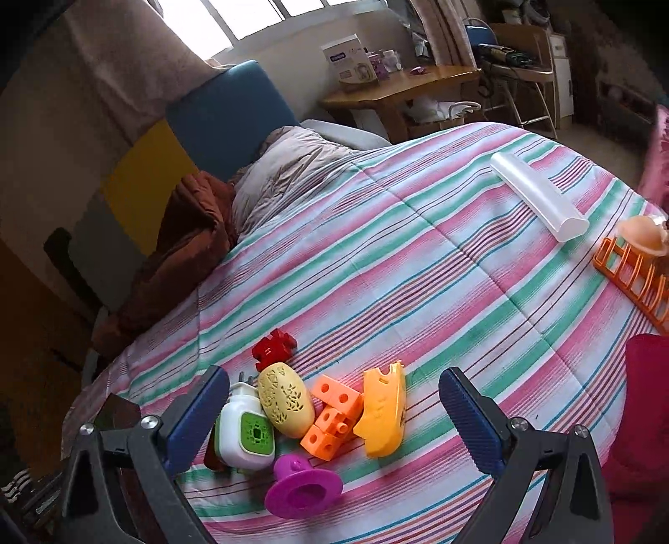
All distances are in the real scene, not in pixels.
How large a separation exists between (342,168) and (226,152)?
55.8 cm

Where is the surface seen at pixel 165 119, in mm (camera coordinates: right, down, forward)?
(-580, -603, 594)

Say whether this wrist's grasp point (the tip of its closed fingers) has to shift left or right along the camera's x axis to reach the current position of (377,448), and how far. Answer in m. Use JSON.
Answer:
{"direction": "right", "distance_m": 0.028}

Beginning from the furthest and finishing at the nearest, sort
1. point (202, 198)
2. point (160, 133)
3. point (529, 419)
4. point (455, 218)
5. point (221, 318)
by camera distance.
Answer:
point (160, 133) > point (202, 198) > point (221, 318) > point (455, 218) > point (529, 419)

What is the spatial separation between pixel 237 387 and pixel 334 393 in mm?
92

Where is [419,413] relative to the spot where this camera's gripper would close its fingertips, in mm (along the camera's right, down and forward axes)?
(63, 52, 38)

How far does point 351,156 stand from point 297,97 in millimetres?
789

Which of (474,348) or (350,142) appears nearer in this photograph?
(474,348)

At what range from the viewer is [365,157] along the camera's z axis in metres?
0.402

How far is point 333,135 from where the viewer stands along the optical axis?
0.579 metres

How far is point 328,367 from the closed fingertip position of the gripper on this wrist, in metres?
0.101

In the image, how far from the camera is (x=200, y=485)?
190mm

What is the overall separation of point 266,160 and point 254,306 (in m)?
0.418

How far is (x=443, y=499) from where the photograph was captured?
12.0 centimetres

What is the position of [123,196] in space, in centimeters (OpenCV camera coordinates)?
(-76.4, -35.4, 65.9)

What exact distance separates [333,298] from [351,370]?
3.22 inches

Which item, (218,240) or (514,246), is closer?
(514,246)

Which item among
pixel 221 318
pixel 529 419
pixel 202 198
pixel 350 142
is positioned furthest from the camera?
pixel 350 142

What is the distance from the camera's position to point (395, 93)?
0.571 metres

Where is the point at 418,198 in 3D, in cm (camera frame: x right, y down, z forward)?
(10.9, -12.0, 29.8)

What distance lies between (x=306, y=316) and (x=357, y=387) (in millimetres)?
98

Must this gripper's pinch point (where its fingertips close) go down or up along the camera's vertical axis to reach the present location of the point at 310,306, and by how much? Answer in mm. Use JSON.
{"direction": "up", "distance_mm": 23}

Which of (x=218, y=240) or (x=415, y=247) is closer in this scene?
(x=415, y=247)

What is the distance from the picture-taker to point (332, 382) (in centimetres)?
19.4

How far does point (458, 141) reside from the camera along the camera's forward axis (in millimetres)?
340

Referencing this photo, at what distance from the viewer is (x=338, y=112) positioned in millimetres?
904

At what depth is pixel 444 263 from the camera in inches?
9.15
